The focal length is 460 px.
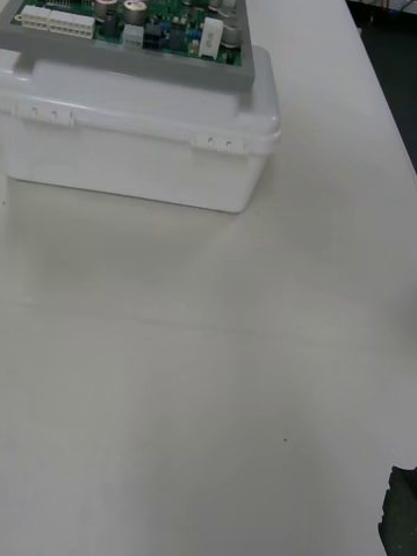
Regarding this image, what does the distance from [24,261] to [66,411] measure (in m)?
0.135

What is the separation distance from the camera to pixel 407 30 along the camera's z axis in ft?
9.157

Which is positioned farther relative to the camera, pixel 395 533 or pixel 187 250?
pixel 187 250

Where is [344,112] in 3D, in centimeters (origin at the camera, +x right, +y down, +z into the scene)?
(18.8, -23.1, 63.7)

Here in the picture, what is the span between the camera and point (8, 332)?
1.096 feet

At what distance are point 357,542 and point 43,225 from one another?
344 millimetres

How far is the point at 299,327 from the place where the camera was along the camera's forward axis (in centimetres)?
39.3

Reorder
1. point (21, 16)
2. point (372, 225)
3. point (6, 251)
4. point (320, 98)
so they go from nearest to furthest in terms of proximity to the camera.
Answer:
point (21, 16)
point (6, 251)
point (372, 225)
point (320, 98)

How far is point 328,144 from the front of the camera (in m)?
0.576

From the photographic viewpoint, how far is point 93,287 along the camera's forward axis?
373mm

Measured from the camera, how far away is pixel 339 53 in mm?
753

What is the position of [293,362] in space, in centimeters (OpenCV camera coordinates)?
(6.8, 6.9, 37.1)

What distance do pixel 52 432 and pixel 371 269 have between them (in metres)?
0.326

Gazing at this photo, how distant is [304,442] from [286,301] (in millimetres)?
125

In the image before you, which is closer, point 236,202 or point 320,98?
point 236,202

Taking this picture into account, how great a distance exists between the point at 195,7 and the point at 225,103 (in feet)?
0.355

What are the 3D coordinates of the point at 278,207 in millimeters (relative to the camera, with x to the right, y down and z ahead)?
(73, -75, 482)

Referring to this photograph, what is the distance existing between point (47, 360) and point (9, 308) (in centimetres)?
5.4

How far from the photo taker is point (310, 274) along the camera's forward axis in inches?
17.08

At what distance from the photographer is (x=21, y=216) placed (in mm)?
401

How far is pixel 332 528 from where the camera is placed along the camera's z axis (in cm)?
30.0

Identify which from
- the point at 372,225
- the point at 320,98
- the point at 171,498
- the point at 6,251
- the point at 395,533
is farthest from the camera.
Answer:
the point at 320,98

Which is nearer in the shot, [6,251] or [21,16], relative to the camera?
[21,16]
